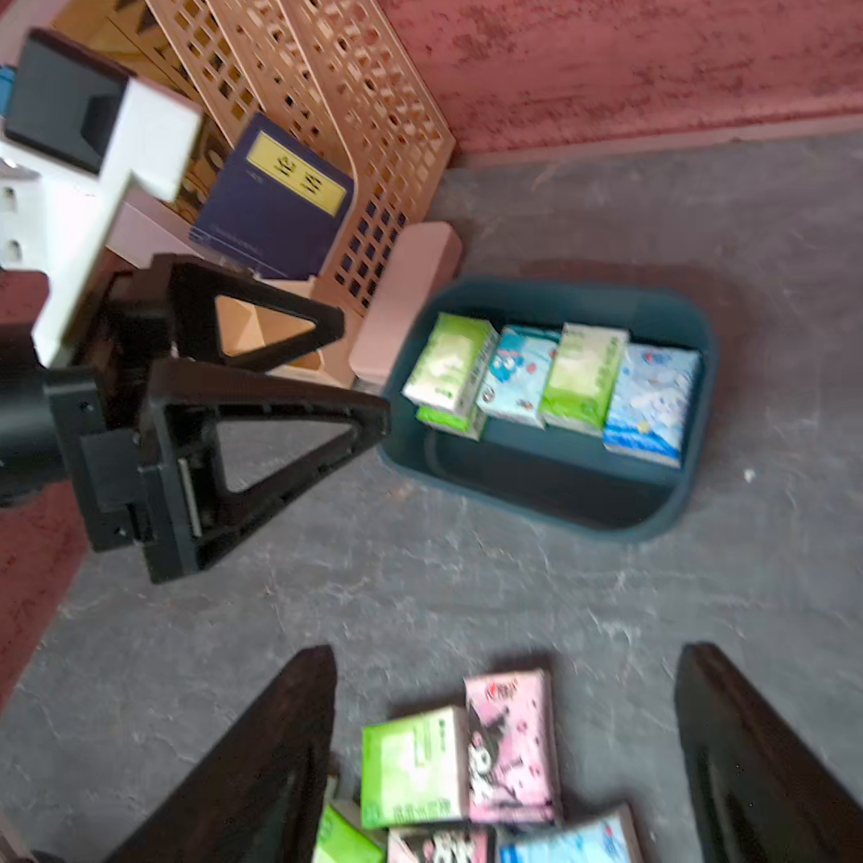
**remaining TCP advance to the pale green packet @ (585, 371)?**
29.9 centimetres

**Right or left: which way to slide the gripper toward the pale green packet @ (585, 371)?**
right

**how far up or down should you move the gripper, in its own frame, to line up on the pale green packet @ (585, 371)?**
down: 9.3 centimetres

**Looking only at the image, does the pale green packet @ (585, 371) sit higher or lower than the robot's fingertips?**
higher

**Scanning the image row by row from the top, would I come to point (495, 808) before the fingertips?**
no

